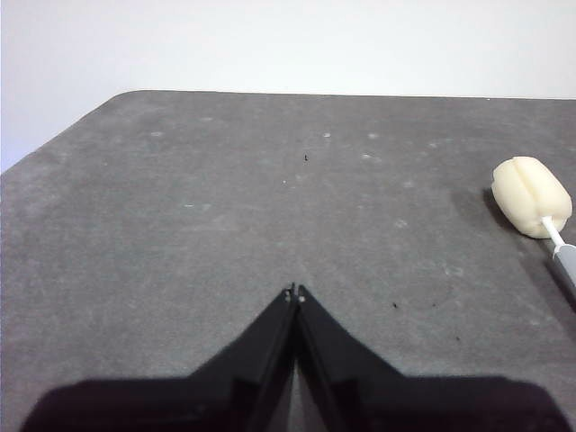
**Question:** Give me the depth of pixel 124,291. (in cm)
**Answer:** I'd say 30.0 centimeters.

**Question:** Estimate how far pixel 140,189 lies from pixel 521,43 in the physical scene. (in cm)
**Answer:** Just about 63.7 centimeters.

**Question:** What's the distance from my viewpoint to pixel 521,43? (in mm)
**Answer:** It's 671 millimeters away.

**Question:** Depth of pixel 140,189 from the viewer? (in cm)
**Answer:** Roughly 42.8 centimeters.

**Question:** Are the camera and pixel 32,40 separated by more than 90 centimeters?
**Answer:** No

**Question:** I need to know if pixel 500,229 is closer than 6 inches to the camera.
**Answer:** No

